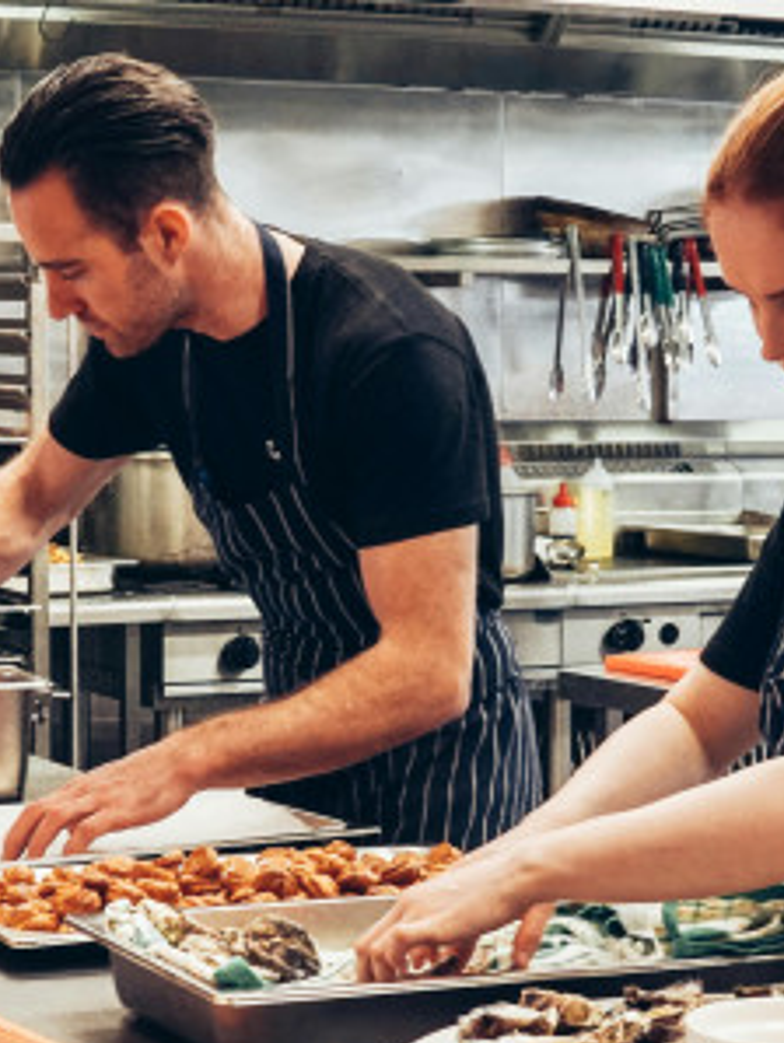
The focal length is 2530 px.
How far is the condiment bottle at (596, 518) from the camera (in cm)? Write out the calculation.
Edges: (596, 459), (596, 564)
Actual size ≈ 26.5 cm
Apparent size = 564 - 459 = 105 px
Distance from the camera = focal length * actual size / apparent size = 2530 * 26.5 / 105 = 638.5 cm
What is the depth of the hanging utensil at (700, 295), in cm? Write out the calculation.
Edges: (684, 240), (710, 366)
Actual size ≈ 32.4 cm
Apparent size = sqrt((710 - 684)^2 + (366 - 240)^2) = 129 px
Distance from the camera = focal length * actual size / apparent size = 2530 * 32.4 / 129 = 635.4 cm
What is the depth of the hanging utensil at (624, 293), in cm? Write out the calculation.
Edges: (621, 235), (625, 366)
Actual size ≈ 33.6 cm
Apparent size = sqrt((625 - 621)^2 + (366 - 235)^2) = 131 px
Distance from the camera = focal length * actual size / apparent size = 2530 * 33.6 / 131 = 648.9 cm
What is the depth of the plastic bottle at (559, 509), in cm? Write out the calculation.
Edges: (563, 480), (560, 538)
Actual size ≈ 14.3 cm
Apparent size = sqrt((563 - 560)^2 + (538 - 480)^2) = 58 px
Distance from the camera = focal length * actual size / apparent size = 2530 * 14.3 / 58 = 623.8 cm
